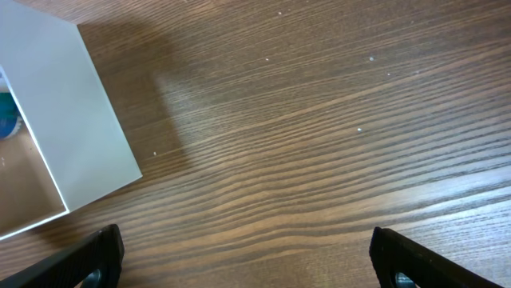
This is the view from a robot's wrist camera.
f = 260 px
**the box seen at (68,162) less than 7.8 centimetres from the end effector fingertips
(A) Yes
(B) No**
(B)

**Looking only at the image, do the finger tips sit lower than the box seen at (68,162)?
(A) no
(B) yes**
(B)

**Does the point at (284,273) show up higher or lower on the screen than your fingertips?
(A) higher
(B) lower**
(B)

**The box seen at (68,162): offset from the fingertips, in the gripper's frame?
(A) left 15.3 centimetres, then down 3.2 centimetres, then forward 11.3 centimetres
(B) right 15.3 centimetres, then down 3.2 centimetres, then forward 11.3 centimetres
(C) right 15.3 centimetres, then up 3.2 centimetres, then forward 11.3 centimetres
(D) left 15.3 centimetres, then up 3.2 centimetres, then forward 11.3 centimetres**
(A)

